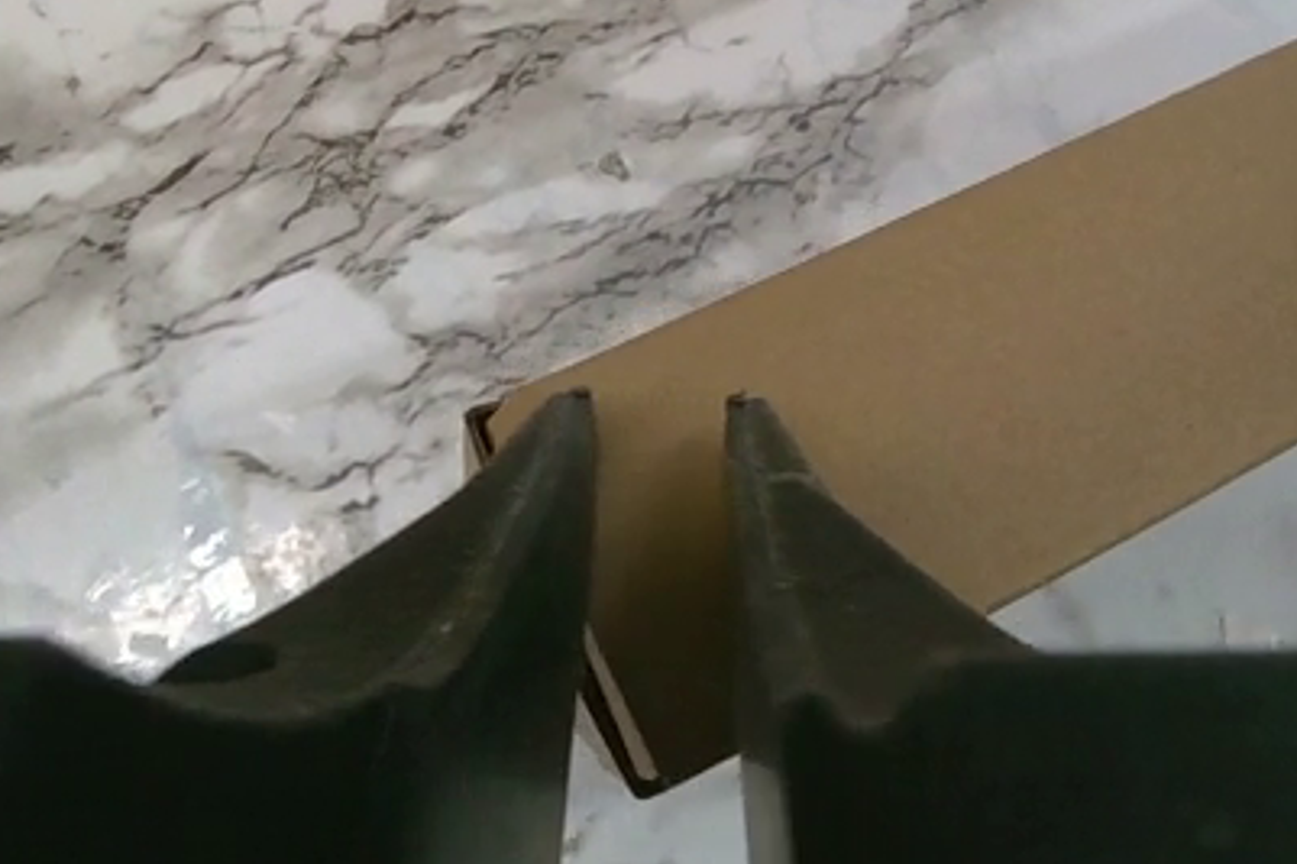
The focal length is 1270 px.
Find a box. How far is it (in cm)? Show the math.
Pixel: (1123, 289)
Opposite edges: (989, 180), (1159, 518)
Apparent size = √((1159 - 989)² + (518 - 180)²) = 378 px
Physical size ≈ 4.9 cm
Depth = focal length · physical size / apparent size = 1270 · 4.9 / 378 = 16.5 cm
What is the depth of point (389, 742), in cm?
6.9
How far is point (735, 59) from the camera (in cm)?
27.4
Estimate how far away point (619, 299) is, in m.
0.255
